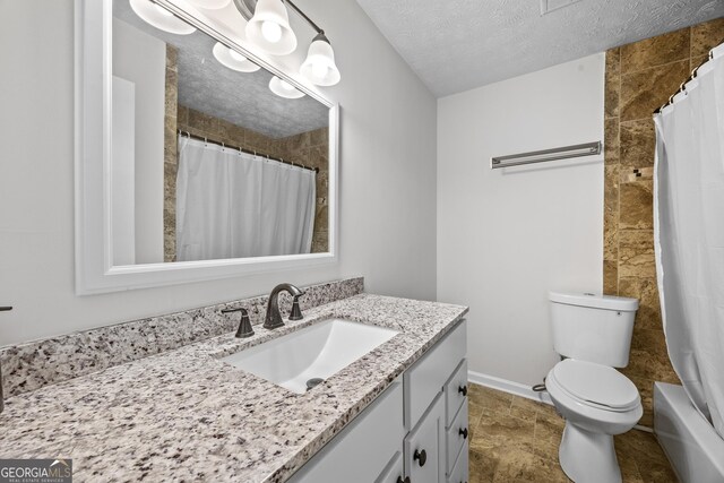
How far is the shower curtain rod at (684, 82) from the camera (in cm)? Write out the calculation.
Opposite edges: (722, 40), (654, 115)
Actual size ≈ 44.7 cm
Size in the image = √((722 - 654)² + (115 - 40)²) = 101 px
Focal length ≈ 280 px
Depth = focal length · actual size / size in the image = 280 · 44.7 / 101 = 123.9 cm
